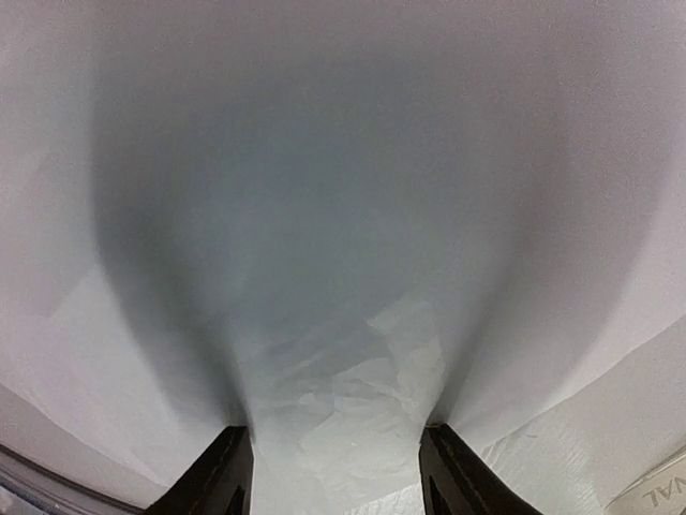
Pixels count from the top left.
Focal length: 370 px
Input: Distance from the spot at pixel [18, 347] to the spot at pixel [376, 214], in m? Leave out the unit.
Output: 0.130
Input: Relative to the camera, is the spot at pixel [228, 336] farther off than the spot at pixel [142, 117]? Write 1 for yes and 0 for no.
Output: 1
Input: How far away does the spot at pixel [181, 296] sit from the point where this was shot, in m? Leave out the unit.
Output: 0.076
Input: Give me the depth of the spot at pixel [205, 413]. Answer in m. Leave out the unit.
Output: 0.096
Input: Please compare the spot at pixel [376, 214] and the spot at pixel [142, 377] and say which is nearer to the camera.
Output: spot at pixel [376, 214]
